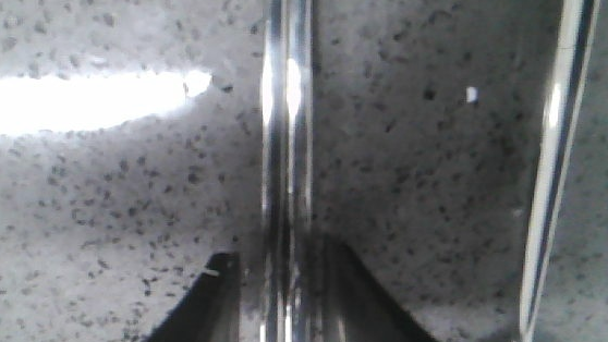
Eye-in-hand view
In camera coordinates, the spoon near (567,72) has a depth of 4.5 in.
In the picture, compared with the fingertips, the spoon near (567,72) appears higher.
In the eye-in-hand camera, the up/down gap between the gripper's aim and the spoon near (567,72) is 1.8 in up.
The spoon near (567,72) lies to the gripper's right.
